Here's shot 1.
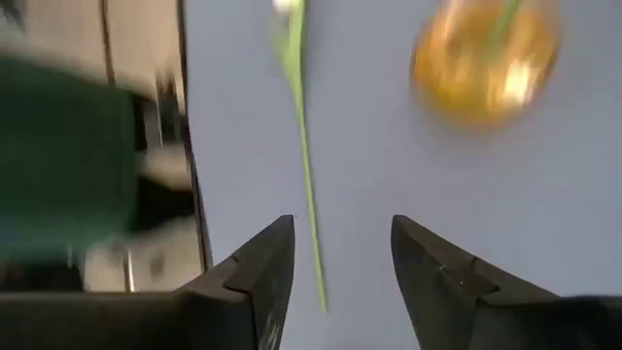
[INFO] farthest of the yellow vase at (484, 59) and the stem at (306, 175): The stem
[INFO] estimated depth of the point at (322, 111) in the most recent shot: 11.7 inches
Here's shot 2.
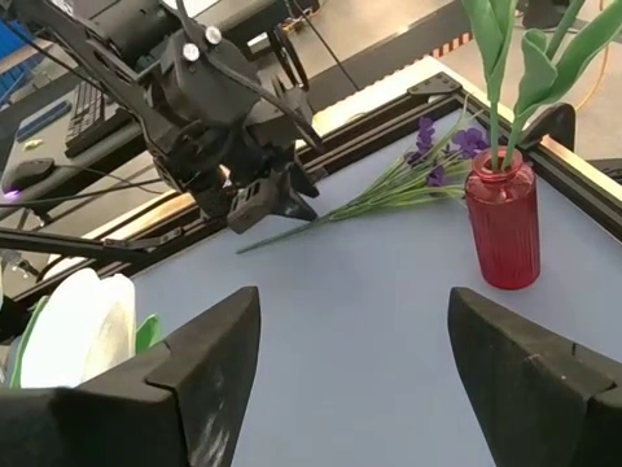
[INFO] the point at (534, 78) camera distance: 8.6 inches
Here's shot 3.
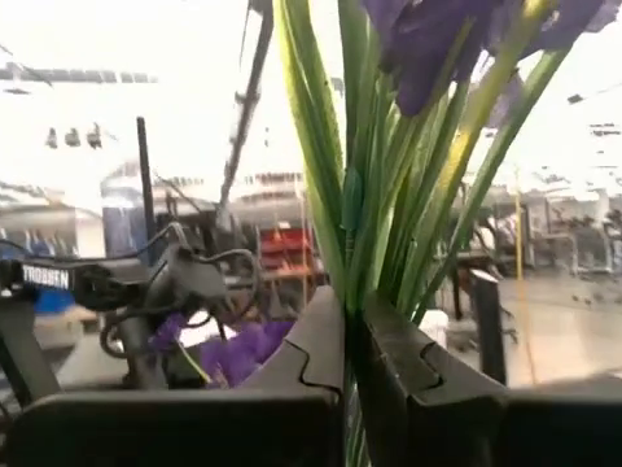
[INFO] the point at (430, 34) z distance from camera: 3.4 inches
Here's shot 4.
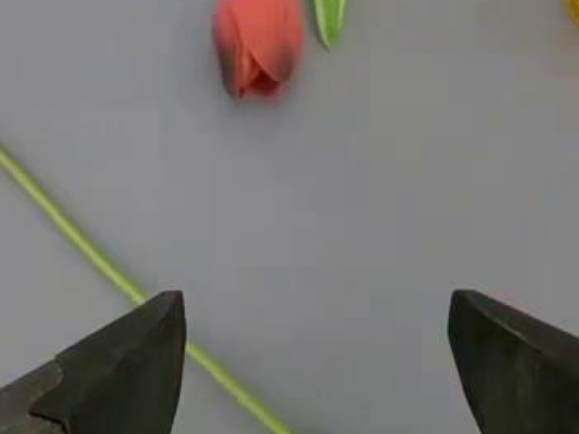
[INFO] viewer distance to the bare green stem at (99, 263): 8.6 inches
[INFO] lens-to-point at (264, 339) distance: 8.9 inches
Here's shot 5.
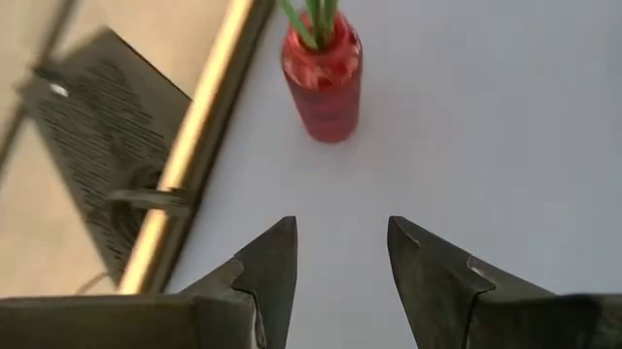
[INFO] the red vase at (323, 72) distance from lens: 7.3 inches
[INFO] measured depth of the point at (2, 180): 50.1 inches
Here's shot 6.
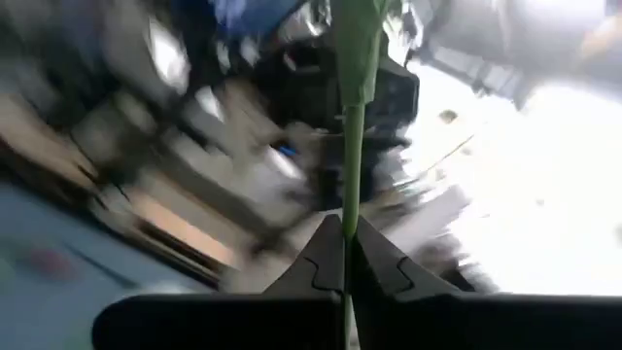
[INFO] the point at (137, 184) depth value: 25.0 inches
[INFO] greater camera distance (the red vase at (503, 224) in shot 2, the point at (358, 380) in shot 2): The point at (358, 380) in shot 2
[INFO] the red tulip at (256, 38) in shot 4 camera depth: 8.3 inches
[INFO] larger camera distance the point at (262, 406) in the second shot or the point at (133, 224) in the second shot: The point at (133, 224) in the second shot
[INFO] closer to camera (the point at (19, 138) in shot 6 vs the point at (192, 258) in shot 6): The point at (19, 138) in shot 6
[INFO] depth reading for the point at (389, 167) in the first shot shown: 10.5 inches
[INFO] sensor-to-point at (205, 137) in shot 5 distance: 11.8 inches
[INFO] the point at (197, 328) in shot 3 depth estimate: 17.2 inches
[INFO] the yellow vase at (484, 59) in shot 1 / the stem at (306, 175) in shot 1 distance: 7.4 inches
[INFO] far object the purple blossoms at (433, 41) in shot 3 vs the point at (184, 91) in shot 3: The point at (184, 91) in shot 3
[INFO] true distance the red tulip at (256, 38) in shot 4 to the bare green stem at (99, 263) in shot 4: 4.4 inches
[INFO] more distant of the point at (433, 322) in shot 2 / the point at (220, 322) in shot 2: The point at (433, 322) in shot 2
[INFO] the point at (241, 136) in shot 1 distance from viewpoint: 13.5 inches
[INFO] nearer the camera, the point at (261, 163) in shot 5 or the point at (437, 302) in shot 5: The point at (437, 302) in shot 5
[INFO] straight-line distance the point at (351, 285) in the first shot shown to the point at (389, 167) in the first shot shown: 4.4 inches
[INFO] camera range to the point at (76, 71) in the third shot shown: 125.8 inches
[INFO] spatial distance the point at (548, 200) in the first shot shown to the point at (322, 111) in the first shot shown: 7.5 inches
